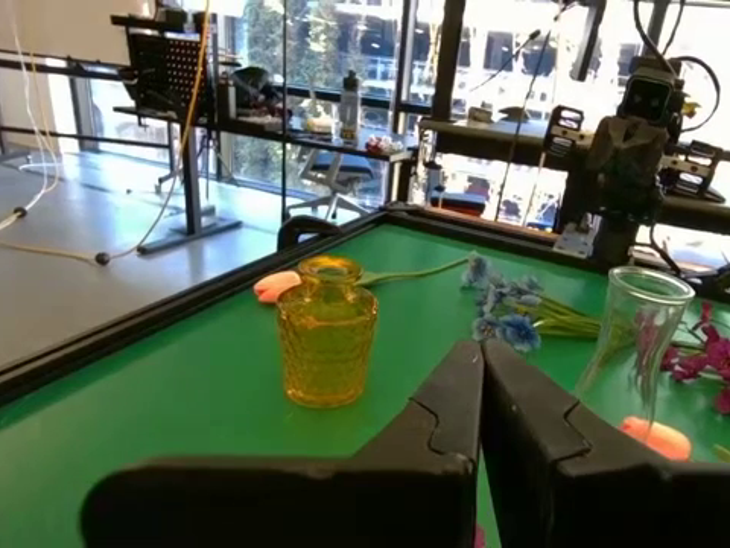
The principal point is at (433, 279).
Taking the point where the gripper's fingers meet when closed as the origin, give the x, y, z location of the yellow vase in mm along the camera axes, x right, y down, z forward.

[-85, 2, 235]

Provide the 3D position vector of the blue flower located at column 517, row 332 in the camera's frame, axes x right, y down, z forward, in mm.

[78, 50, 460]

